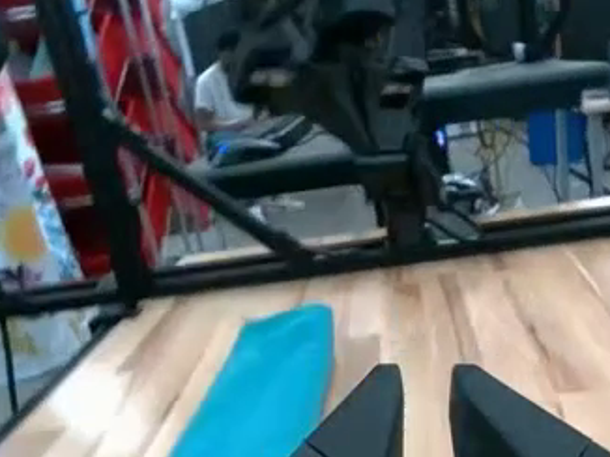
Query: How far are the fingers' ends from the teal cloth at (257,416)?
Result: 37.7cm
